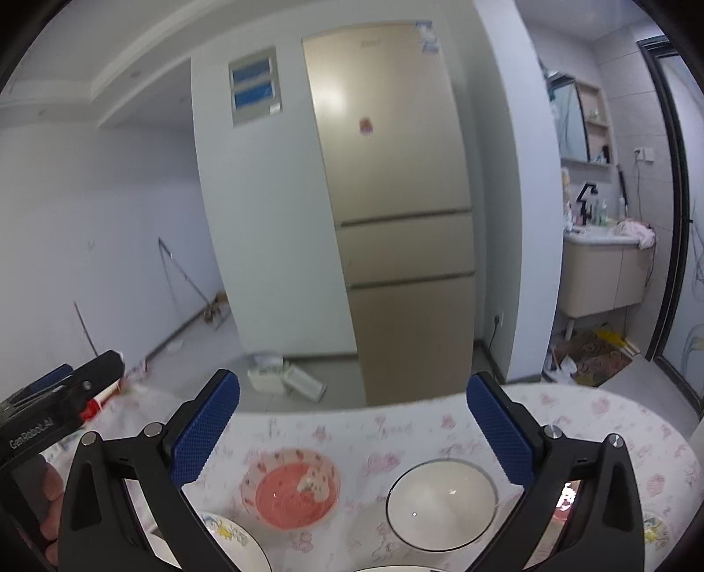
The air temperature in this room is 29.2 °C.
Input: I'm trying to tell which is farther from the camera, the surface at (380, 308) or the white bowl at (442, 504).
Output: the surface at (380, 308)
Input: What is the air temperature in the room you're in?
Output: 29.2 °C
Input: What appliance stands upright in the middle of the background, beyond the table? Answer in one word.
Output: Fridge
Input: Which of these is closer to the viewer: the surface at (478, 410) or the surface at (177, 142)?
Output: the surface at (478, 410)
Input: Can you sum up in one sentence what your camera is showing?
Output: My gripper is held over a table with bowls on a patterned tablecloth, in a home with a tall fridge and a washbasin in the background.
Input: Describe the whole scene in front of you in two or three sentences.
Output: A table with a light, pink-patterned cloth holds several dishes, including a pink bowl and a plain white one with a dark rim, and the two jaws of a gripper reach in over it. Behind the table, a tall beige fridge stands against pale walls. On the right, an opening shows a washbasin with a mirror cabinet above it and a glass door with a black frame.
